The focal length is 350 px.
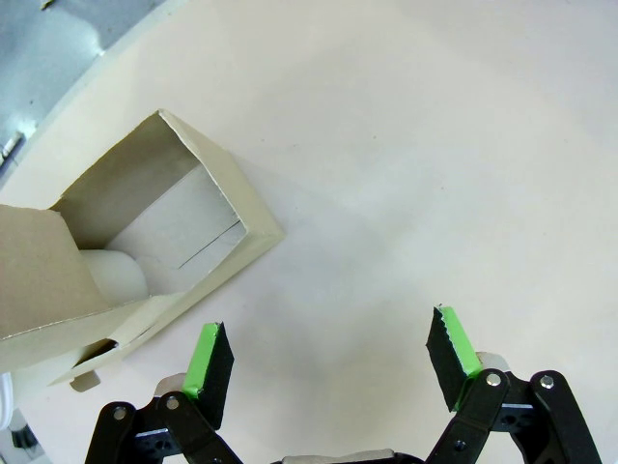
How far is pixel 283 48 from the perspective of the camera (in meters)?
0.255

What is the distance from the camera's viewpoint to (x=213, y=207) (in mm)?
254

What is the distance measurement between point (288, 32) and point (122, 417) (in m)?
0.283

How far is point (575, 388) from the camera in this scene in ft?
0.674

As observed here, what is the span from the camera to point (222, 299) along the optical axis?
0.819ft

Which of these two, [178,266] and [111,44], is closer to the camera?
[178,266]

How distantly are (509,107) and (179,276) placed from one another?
0.942ft

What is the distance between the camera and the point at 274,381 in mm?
241

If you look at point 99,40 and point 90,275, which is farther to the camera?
point 99,40

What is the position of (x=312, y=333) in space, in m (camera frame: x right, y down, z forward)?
(0.002, 0.067, 0.239)

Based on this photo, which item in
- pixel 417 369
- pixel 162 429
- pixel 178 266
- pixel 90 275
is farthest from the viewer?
pixel 178 266

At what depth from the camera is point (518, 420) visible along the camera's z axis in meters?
0.078

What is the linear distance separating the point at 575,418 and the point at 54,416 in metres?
0.427

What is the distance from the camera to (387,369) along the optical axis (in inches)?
9.06

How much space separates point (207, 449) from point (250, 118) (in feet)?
0.760

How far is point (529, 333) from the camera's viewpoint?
0.709ft

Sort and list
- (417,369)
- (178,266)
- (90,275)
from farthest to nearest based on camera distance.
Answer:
(178,266), (417,369), (90,275)

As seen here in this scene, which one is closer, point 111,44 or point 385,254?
point 385,254

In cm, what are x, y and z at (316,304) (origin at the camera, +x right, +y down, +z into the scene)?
(0.5, 4.7, 24.0)

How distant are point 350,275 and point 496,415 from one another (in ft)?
0.557

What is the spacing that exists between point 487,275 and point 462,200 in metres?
0.056

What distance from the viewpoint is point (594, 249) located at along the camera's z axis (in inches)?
8.29

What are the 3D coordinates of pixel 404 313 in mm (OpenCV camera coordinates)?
(65, 53, 231)
